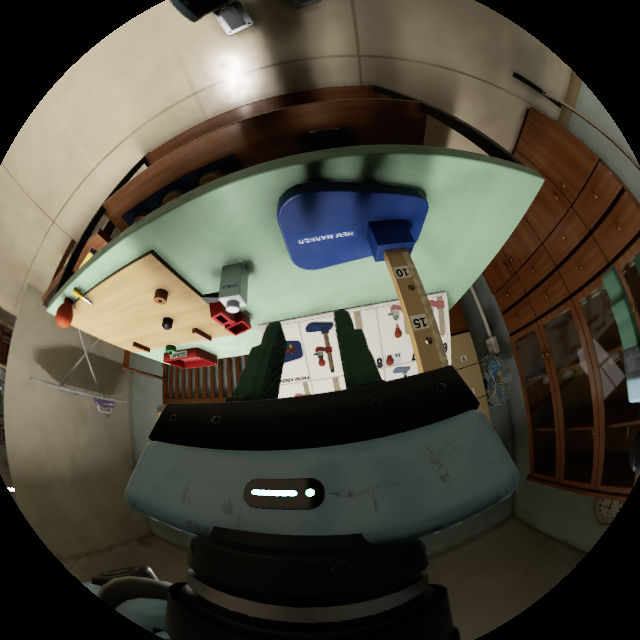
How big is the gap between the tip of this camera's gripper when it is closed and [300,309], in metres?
0.262

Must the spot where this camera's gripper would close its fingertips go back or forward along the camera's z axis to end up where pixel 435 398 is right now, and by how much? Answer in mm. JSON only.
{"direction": "back", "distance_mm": 100}

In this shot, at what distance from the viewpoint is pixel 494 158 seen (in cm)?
14.2

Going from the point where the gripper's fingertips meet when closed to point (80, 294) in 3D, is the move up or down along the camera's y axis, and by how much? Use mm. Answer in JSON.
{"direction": "up", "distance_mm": 50}

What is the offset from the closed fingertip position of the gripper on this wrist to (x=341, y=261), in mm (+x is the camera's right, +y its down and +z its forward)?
(34, -79, 107)

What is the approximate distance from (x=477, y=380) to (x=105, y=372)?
12.258ft

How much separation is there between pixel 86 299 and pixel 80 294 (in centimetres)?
1.6

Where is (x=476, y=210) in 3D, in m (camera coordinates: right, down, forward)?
(0.209, -0.146, 0.206)

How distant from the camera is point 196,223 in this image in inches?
7.30

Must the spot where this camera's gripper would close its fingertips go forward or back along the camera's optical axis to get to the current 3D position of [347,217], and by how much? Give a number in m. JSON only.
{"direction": "forward", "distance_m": 0.042}

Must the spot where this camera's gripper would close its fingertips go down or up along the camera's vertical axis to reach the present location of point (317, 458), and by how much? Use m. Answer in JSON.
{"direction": "down", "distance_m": 0.027}

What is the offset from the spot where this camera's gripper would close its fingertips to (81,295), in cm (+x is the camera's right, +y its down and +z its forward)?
(-40.1, -4.8, 4.7)

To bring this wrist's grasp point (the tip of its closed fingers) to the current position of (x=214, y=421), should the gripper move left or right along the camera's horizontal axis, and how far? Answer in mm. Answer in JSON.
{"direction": "left", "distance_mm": 27}

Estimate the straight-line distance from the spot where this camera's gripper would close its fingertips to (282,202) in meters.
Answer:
0.116

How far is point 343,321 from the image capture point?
13.0 cm

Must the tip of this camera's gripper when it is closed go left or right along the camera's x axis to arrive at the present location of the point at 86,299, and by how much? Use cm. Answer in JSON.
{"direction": "left", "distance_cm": 39.8}

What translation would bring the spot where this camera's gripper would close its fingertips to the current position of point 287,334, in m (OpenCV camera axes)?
(-0.060, 0.024, 0.289)

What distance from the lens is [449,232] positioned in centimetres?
24.8
